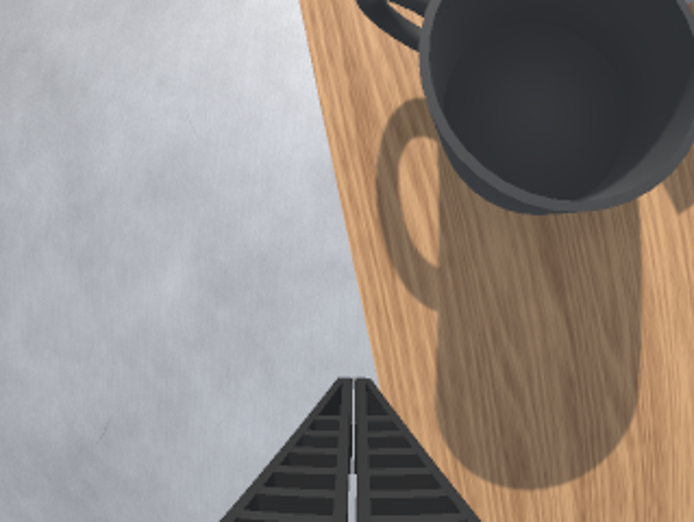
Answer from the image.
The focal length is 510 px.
Input: How far into the scene is the mug at (553, 68), counting from the camera?
[A] 393 mm
[B] 99 mm
[C] 197 mm
[D] 785 mm
Output: [C] 197 mm
Input: Okay, the surface at (512, 14) versus the surface at (660, 55): which one's closer to the camera?
[A] the surface at (512, 14)
[B] the surface at (660, 55)
Output: [B] the surface at (660, 55)
Input: From this vantage point, how far off is the surface at (42, 433)?
[A] 286 mm
[B] 197 mm
[C] 604 mm
[D] 416 mm
Output: [A] 286 mm
Input: What's the distance from my viewpoint to the surface at (494, 327)?
[A] 216 mm
[B] 109 mm
Output: [A] 216 mm
Input: What is the depth value of the surface at (618, 407)?
[A] 205 mm
[B] 309 mm
Output: [A] 205 mm
Input: Tell me how far into the scene the surface at (412, 286) sits, measured from the camera.
[A] 370 mm
[B] 223 mm
Output: [B] 223 mm
Input: depth of the surface at (640, 218)
[A] 284 mm
[B] 197 mm
[C] 410 mm
Output: [B] 197 mm
